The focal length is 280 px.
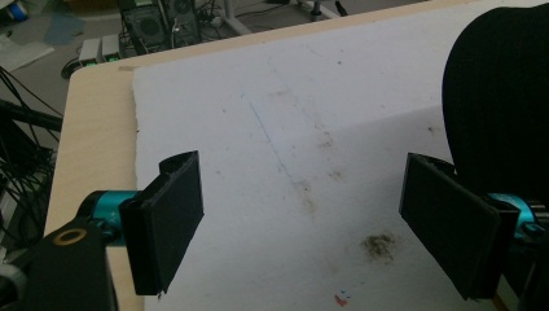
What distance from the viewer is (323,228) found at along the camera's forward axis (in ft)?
0.766

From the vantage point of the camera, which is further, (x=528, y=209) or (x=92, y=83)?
(x=92, y=83)

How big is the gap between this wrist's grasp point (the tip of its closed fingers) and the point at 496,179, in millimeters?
108

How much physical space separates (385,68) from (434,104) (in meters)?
0.091

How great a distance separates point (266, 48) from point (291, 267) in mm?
334

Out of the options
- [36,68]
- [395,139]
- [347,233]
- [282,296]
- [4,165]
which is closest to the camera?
[282,296]

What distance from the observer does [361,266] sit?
213 mm

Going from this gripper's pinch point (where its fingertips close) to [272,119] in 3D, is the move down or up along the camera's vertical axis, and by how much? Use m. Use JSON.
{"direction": "up", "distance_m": 0.049}

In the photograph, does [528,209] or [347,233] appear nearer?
[528,209]

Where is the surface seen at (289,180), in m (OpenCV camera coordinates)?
(0.014, 0.024, 0.267)

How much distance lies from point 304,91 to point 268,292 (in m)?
0.244

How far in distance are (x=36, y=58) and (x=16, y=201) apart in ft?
3.753

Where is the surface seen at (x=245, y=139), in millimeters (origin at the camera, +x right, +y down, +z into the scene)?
(-32, -18, 304)

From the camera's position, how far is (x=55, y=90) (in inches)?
56.31

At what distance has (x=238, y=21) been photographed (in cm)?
172.9

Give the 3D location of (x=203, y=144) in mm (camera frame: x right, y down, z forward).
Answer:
(-75, -12, 300)

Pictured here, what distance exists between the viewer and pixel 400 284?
0.204m

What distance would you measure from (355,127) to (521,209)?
0.818ft

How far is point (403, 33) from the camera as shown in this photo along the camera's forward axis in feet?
1.533

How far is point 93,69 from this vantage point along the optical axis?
0.428 meters

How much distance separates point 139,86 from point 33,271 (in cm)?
36.5

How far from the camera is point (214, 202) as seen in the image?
252 millimetres

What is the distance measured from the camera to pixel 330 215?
0.242m

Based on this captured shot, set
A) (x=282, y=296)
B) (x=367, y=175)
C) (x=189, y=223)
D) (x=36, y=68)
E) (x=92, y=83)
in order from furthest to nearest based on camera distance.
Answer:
(x=36, y=68)
(x=92, y=83)
(x=367, y=175)
(x=282, y=296)
(x=189, y=223)

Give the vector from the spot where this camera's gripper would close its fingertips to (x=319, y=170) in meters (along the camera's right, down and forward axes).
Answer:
(0.034, 0.007, 0.161)

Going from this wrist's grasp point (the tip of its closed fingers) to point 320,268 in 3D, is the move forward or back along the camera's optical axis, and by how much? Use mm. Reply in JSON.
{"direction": "forward", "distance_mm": 98}

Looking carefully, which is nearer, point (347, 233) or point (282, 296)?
point (282, 296)
